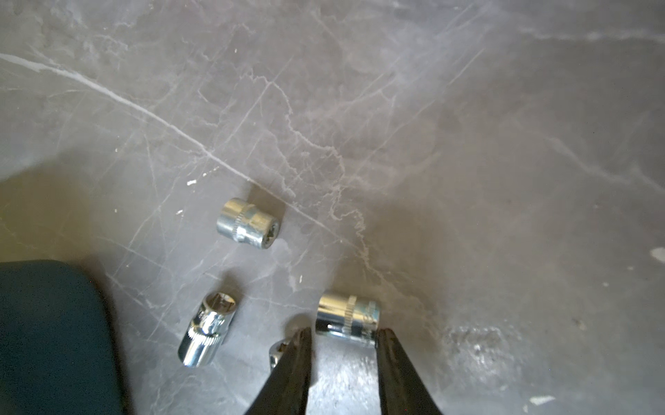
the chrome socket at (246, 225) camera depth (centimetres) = 10.5
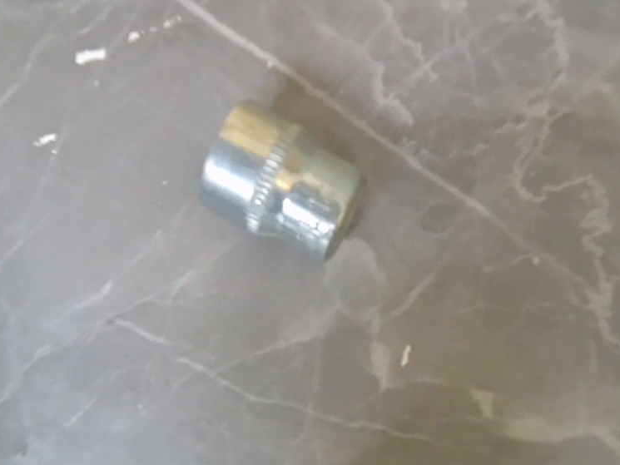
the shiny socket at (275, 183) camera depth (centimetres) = 8.8
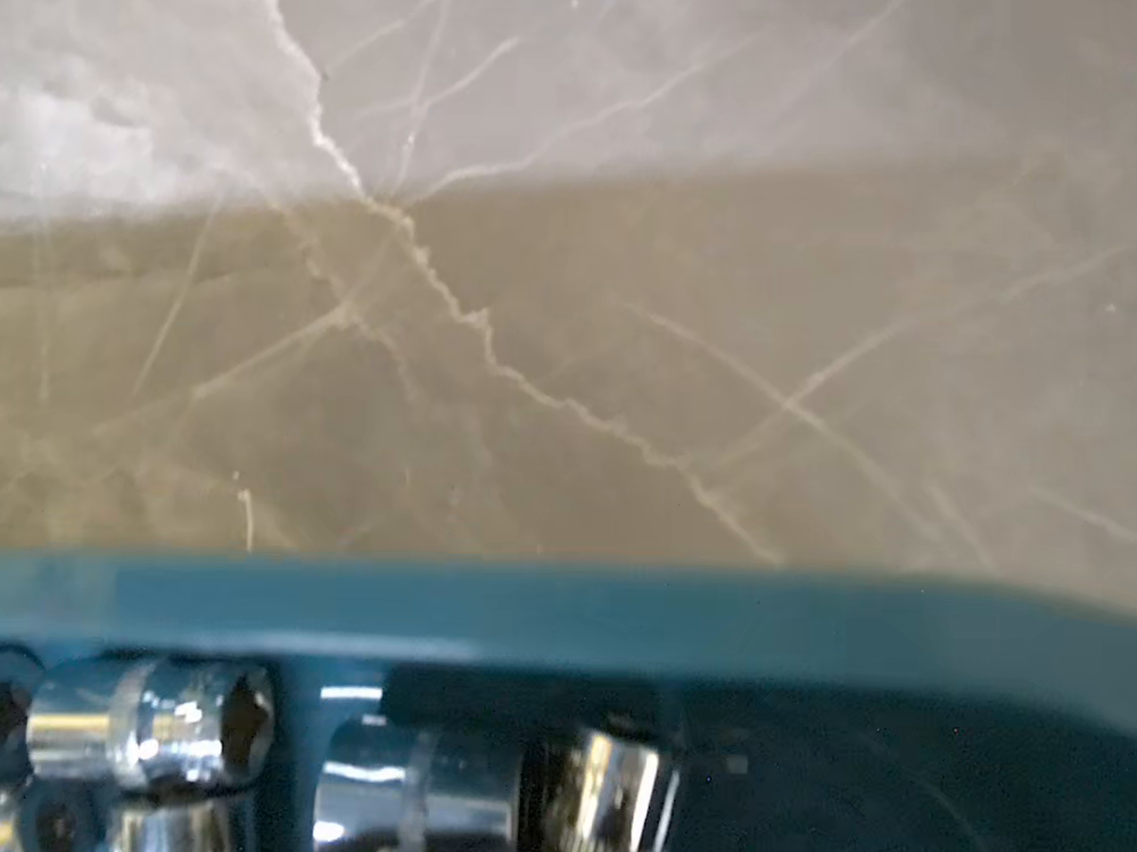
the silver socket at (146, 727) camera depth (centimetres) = 9.9
